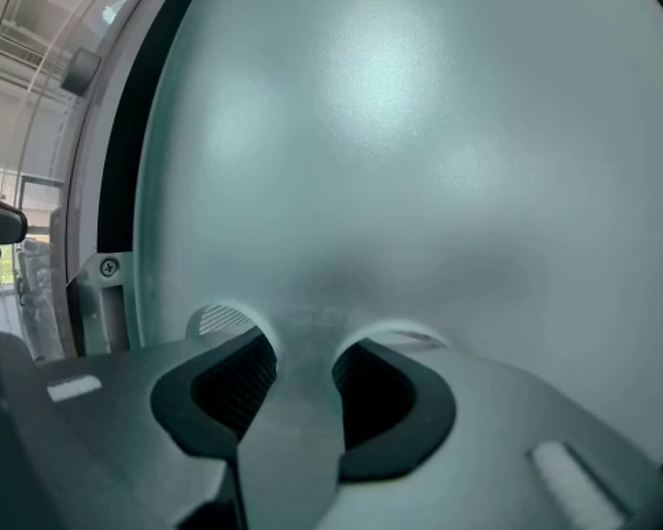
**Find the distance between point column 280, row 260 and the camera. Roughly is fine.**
I'd estimate 11 centimeters.

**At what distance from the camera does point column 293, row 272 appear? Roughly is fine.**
It's roughly 11 centimeters from the lens.

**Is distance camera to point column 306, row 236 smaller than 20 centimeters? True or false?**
true

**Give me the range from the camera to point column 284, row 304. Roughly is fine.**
Maybe 12 centimeters.

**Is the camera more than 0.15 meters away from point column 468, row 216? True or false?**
false

